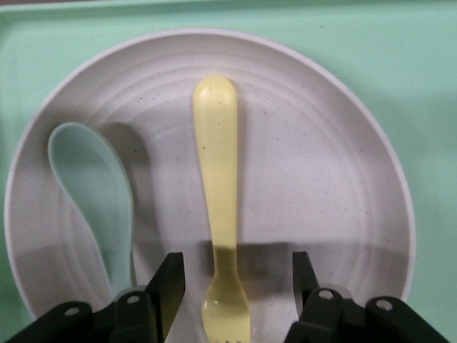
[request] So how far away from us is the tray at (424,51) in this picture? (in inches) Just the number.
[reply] 5.9
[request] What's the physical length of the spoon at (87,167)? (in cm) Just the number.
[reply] 7.6
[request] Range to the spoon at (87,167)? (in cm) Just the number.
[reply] 15.6
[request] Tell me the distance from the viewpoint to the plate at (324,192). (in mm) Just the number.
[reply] 161
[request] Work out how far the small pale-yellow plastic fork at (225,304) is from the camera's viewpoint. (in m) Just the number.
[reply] 0.162
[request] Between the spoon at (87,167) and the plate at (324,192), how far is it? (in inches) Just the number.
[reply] 4.7
